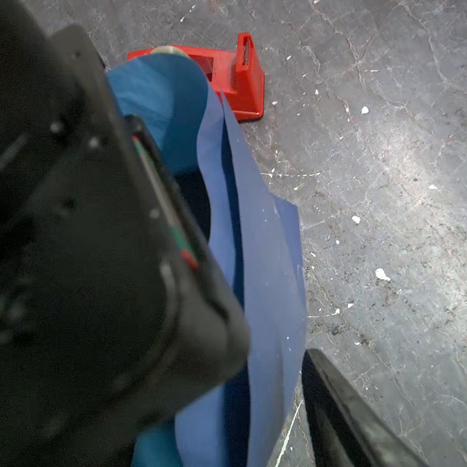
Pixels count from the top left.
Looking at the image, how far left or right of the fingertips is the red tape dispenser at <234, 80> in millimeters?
right 12
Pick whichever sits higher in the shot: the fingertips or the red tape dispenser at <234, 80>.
the red tape dispenser at <234, 80>
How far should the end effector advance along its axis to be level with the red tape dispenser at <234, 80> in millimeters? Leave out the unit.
240
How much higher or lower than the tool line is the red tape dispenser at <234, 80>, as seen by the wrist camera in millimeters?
up 90
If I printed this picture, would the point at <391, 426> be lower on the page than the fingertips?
yes
